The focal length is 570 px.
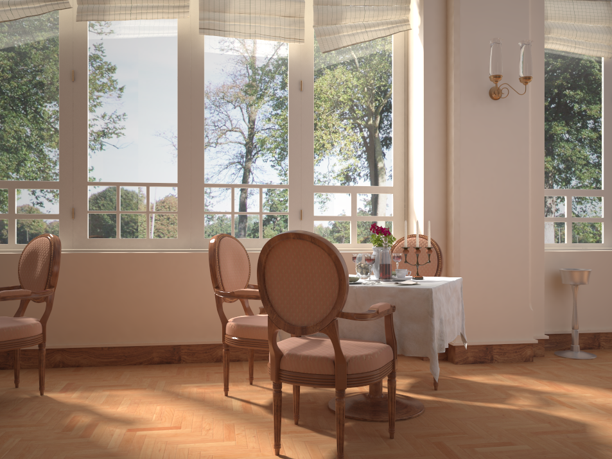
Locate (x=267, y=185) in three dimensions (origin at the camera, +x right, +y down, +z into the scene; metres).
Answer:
(-0.29, -0.34, 4.36)

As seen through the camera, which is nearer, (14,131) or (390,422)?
(390,422)

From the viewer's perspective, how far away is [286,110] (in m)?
4.40

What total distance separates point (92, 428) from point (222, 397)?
0.75m

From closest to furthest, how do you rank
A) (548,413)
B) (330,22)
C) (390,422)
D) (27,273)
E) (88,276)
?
(390,422) → (548,413) → (27,273) → (88,276) → (330,22)

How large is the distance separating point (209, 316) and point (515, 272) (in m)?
2.25

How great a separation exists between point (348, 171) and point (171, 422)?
7.93 ft

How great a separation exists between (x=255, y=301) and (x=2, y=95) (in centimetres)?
233

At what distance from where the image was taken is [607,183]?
4.80m

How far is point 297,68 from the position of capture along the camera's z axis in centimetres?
441

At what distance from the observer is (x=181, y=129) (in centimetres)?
427

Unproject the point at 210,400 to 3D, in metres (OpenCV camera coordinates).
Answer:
(-0.53, 0.95, 3.15)

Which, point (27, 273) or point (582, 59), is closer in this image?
point (27, 273)

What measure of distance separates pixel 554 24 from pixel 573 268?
1995mm

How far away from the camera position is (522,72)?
3895mm

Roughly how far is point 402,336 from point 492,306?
5.85ft

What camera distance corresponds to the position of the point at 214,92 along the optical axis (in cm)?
432

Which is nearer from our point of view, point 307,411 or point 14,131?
point 307,411

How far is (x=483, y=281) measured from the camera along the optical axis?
409cm

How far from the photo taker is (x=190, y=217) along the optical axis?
426cm

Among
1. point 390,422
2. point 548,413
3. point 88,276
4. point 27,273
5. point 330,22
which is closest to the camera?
point 390,422

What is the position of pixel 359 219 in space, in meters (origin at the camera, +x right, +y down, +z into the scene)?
(0.42, -0.08, 4.46)

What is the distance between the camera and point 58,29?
4.15 metres
